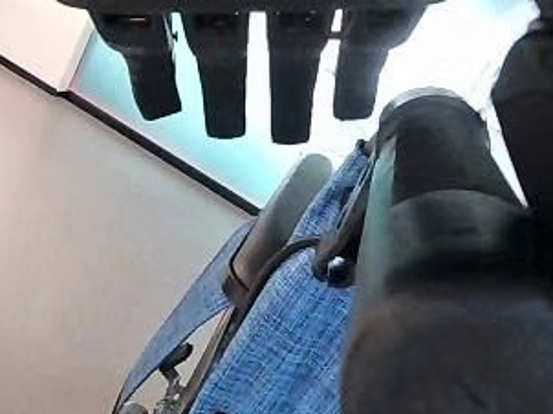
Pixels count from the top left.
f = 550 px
Query: Compare the depth of the point at (180, 8) and the point at (423, 136); which is closer to the camera?
Result: The point at (180, 8)
Query: Compare the depth of the point at (343, 114) and the point at (68, 2); which is closer to the camera?
Result: The point at (68, 2)
Query: How much distance separates the camera from the point at (539, 206) in inches?
Result: 2.6 in
Query: What depth would a depth sensor at the camera report for the point at (394, 279) in inches?
Result: 2.7 in
Query: In the actual world, the point at (491, 402) is how far from the point at (539, 206) in inches?
Result: 0.9 in
